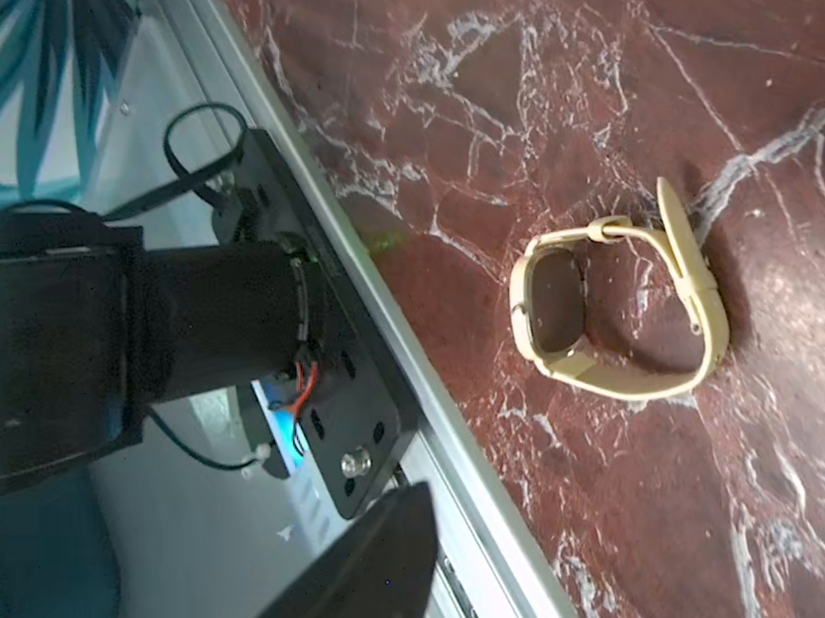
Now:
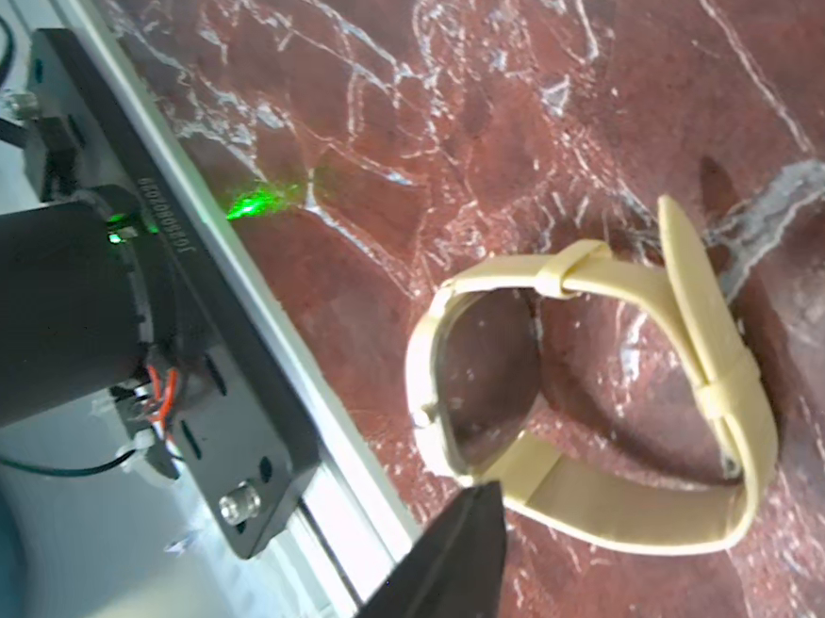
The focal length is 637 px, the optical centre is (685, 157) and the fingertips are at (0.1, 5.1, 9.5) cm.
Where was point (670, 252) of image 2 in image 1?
[666, 211]
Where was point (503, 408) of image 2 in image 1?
[563, 341]
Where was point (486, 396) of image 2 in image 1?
[552, 332]
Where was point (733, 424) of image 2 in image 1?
[697, 302]
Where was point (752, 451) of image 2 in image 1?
[709, 322]
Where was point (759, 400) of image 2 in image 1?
[716, 301]
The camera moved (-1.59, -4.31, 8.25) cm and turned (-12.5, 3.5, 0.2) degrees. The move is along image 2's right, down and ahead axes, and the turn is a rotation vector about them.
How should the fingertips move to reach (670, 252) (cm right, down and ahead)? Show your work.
In image 1: (666, 211)
Lens distortion: small
Corrected for the turn = (666, 211) rotated by (12.5, -3.5, -0.2) degrees = (627, 71)
Shift in y = 71 - 252 = -181 px
Pixels from centre = 71 - 157 = -86 px
Depth = (focal length × move down - pixels from centre × move ahead) / shift = (637 × (-4.31) - (-86) × 8.25) / (-181) = (-2745.47 - (-709.5)) / (-181) = -2035.97 / (-181) = 11.2 cm
Right of the camera = (x - centre x) × depth / focal length = (670 - 685) × 11.2 / 637 = -0.3 cm
Down from the camera = (y - centre y) × depth / focal length = (252 - 157) × 11.2 / 637 = 1.7 cm
Offset = (right, down, depth) - fingertips = (-0.3, 1.7, 11.2) - (0.1, 5.1, 9.5) = (-0.4, -3.4, 1.7) cm
Would closing now pinch that exact spot? no
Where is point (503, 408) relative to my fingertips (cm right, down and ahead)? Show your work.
In image 1: (563, 341)
Lens distortion: small
Corrected for the turn = (563, 341) rotated by (12.5, -3.5, -0.2) degrees = (528, 199)
Shift in y = 199 - 408 = -209 px
Pixels from centre = 199 - 157 = 42 px
Depth = (focal length × move down - pixels from centre × move ahead) / shift = (637 × (-4.31) - 42 × 8.25) / (-209) = (-2745.47 - 346.5) / (-209) = -3091.97 / (-209) = 14.8 cm
Right of the camera ≈ -4.2 cm
Down from the camera ≈ 5.5 cm
Offset = (right, down, depth) - fingertips = (-4.2, 5.5, 14.8) - (0.1, 5.1, 9.5) = (-4.3, 0.4, 5.3) cm
Would closing now pinch that exact spot? no
